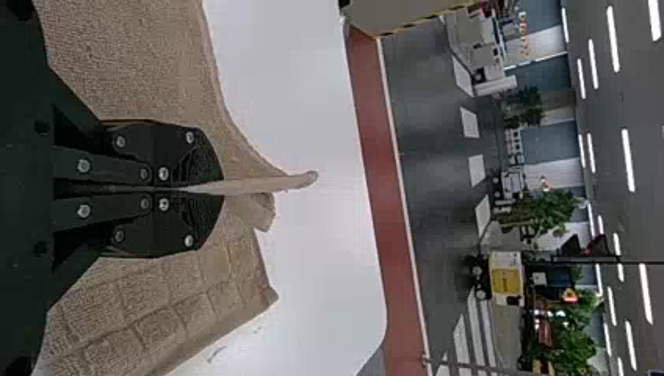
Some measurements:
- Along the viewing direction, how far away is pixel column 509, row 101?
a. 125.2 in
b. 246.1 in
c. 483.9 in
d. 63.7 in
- c.
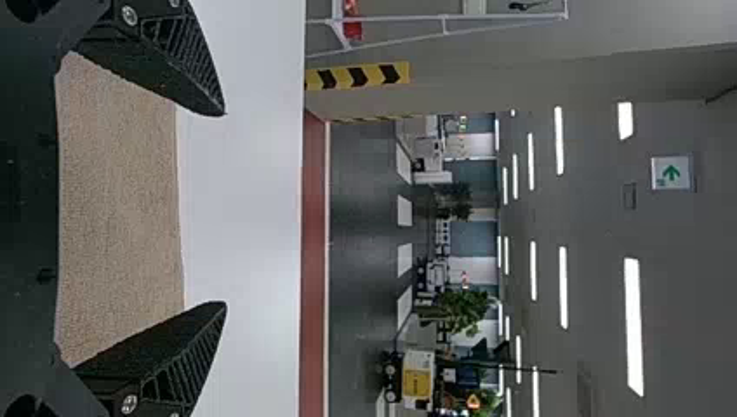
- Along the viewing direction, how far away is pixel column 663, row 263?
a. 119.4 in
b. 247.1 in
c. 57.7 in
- a.
